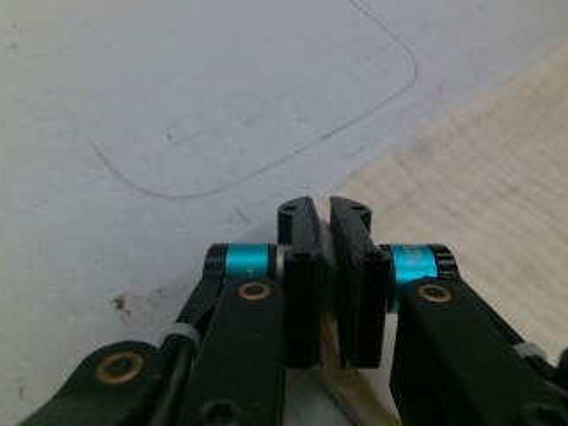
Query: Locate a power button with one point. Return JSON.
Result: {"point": null}
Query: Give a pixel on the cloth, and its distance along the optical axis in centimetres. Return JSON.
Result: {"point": [528, 178], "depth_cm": 15.1}
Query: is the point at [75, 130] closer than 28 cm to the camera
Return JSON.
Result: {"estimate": true}
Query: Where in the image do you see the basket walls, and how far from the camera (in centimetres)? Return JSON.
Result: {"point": null, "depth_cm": null}
